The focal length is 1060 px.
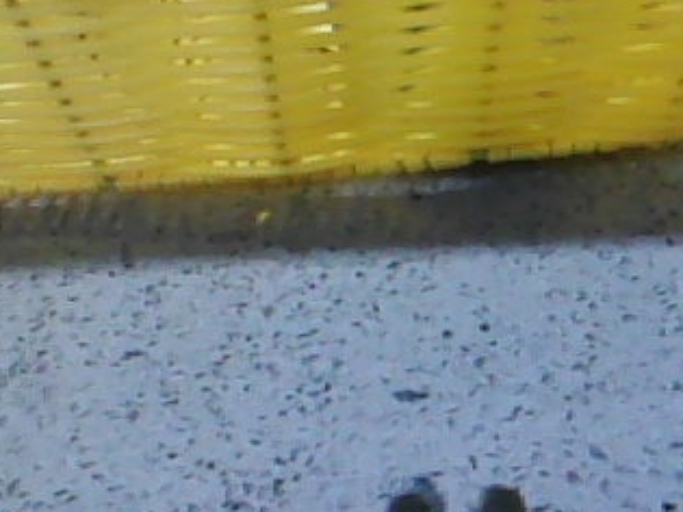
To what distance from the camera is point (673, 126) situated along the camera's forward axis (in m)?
0.222

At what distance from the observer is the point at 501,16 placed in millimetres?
192

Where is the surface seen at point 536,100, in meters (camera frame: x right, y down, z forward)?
(0.040, -0.032, 0.216)

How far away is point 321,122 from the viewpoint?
0.724 ft

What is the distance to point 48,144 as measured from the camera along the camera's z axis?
229 mm

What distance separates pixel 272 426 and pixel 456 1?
3.23 inches

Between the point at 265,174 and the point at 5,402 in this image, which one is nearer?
the point at 5,402

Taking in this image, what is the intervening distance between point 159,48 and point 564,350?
0.309 feet

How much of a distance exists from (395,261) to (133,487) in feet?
0.242

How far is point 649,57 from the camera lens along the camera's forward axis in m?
0.202

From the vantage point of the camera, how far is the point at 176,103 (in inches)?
8.52

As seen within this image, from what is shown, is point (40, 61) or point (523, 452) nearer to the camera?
point (523, 452)

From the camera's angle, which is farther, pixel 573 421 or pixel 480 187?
pixel 480 187

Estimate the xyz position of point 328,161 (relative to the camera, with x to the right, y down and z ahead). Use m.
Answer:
(-0.003, -0.021, 0.233)

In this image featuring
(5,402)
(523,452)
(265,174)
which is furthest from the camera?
(265,174)

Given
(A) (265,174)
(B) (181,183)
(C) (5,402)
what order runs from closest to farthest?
(C) (5,402)
(A) (265,174)
(B) (181,183)

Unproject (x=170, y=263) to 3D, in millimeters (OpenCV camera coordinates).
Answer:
(-36, 2, 232)

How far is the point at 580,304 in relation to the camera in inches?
8.21

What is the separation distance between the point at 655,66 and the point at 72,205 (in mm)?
135

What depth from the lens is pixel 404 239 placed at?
0.231 m

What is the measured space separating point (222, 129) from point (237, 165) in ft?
0.046

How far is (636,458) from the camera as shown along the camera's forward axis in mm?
175
